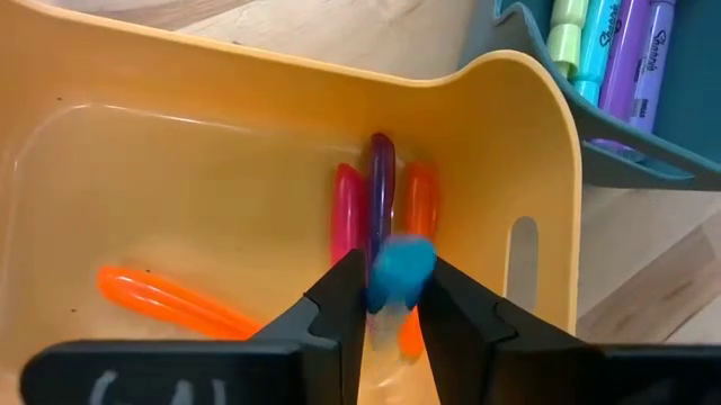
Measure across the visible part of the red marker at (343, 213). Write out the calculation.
Actual size ≈ 1.5 cm
Edge pixels: (331, 213), (366, 214)
Size in pixels = √((366 − 331)² + (214 − 213)²) = 35 px
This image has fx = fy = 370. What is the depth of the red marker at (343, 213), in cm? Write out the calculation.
Distance from the camera = focal length × actual size / size in pixels = 370 × 1.5 / 35 = 15.9 cm
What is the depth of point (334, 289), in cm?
7.7
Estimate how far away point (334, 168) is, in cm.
16.8
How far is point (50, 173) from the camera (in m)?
0.141
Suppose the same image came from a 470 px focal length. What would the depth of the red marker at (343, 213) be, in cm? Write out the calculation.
Distance from the camera = focal length × actual size / size in pixels = 470 × 1.5 / 35 = 20.1 cm
